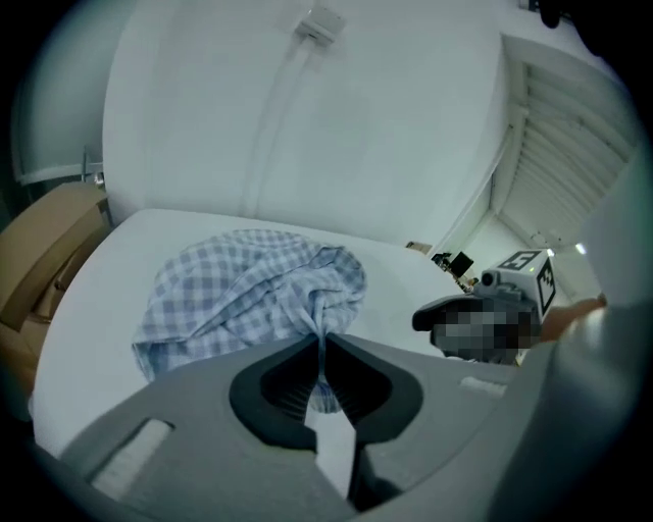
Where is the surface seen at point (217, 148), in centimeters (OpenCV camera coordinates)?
(-22.3, -23.7, 24.7)

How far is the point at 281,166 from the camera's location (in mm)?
346

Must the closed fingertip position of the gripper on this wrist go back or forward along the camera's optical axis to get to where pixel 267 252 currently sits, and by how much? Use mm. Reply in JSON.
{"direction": "forward", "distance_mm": 116}

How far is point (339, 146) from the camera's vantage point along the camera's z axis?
1.210 ft

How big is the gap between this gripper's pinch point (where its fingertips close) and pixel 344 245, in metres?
0.360

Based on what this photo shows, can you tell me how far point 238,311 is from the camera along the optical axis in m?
0.166

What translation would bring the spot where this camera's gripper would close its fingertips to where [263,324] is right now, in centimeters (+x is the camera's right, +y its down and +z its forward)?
(-8.3, 2.9, 7.0)

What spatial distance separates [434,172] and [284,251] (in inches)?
33.85

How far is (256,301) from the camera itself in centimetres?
18.9

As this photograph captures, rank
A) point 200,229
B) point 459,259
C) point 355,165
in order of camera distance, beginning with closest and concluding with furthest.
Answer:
point 200,229
point 355,165
point 459,259

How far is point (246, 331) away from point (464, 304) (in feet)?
0.907

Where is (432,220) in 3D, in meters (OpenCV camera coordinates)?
(0.820, -0.294, 1.003)

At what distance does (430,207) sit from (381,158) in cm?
63.1

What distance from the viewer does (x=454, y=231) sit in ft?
4.700

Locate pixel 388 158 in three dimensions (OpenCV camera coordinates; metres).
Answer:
(0.227, -0.353, 0.458)

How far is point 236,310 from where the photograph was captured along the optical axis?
0.536 feet

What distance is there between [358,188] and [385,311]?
402mm

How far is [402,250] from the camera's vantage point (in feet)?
2.192

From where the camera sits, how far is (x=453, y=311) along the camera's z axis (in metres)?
0.157

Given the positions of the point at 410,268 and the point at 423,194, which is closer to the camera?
the point at 410,268

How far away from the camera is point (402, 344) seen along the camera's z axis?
0.789 ft

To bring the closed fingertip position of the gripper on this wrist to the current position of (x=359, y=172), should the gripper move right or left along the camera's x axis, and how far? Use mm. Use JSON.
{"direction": "right", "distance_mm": 110}

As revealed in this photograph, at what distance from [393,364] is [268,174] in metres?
0.423

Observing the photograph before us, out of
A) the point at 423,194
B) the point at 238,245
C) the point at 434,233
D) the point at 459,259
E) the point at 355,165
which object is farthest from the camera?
the point at 459,259

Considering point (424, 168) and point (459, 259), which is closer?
point (424, 168)

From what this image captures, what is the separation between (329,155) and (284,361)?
1.504 ft

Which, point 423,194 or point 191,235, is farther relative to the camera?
point 423,194
